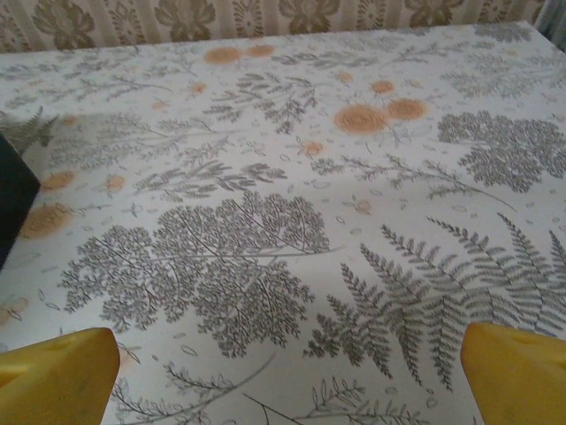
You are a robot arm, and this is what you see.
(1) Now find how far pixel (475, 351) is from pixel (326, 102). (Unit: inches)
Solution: approx. 9.8 in
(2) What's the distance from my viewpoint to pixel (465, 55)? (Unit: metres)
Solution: approx. 0.342 m
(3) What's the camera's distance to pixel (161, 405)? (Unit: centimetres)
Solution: approx. 15.1 cm
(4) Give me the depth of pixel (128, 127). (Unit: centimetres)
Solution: approx. 29.1 cm
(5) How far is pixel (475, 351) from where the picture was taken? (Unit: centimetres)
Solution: approx. 8.8 cm
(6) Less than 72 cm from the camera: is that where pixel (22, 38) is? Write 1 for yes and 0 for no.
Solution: 1
